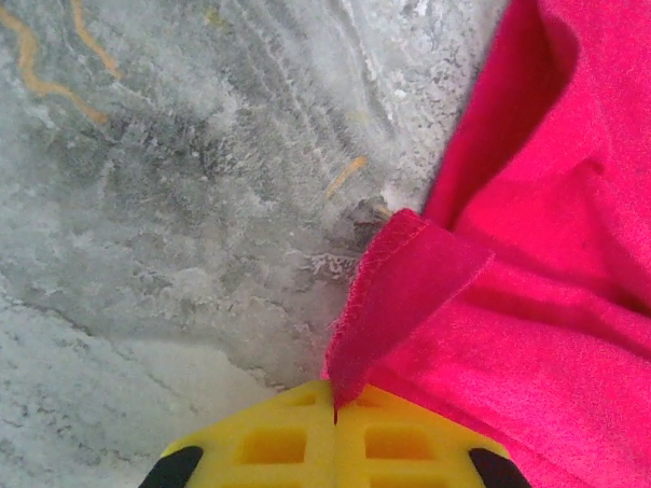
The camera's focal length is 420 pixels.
Operator: Report the depth value at pixel (420,388).
Robot: 4.0 in
Operator: Report the depth value at pixel (105,407).
Robot: 3.2 in
Operator: Report the depth value at pixel (535,322).
Robot: 4.3 in
Operator: Report the depth value at pixel (332,381).
Robot: 3.3 in
